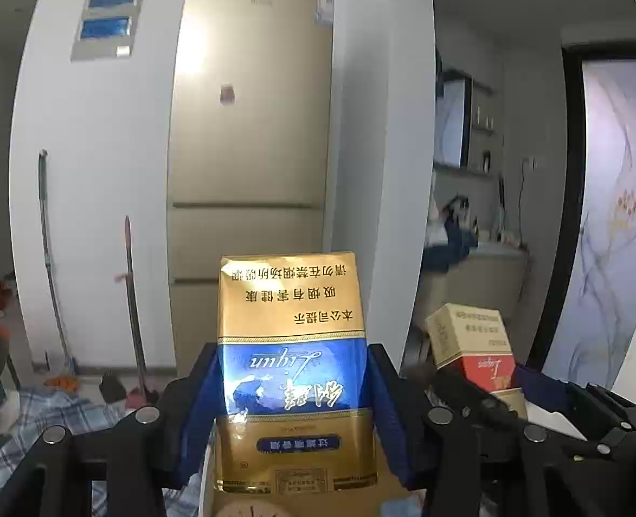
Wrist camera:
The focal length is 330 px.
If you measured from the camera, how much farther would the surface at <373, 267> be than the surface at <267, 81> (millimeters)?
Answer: 398 millimetres
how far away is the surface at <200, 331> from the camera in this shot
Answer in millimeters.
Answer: 1075 millimetres
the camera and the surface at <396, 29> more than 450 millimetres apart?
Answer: Yes
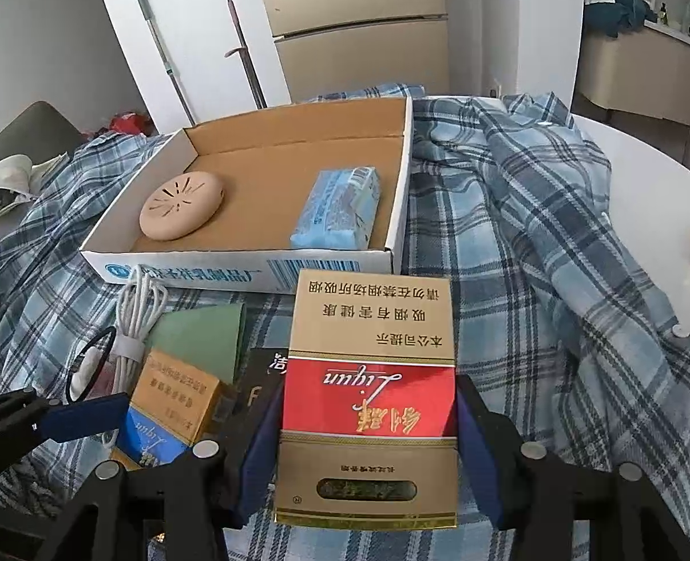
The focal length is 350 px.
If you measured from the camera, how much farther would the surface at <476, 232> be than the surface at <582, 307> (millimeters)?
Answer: 73 millimetres
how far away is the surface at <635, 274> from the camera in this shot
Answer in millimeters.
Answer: 158 millimetres
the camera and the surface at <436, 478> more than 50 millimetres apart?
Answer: Yes
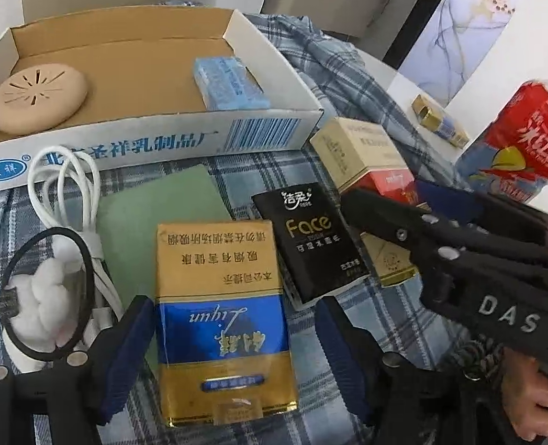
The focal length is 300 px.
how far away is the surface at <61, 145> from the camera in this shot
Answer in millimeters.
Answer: 116 millimetres
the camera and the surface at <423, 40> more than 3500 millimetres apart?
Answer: No
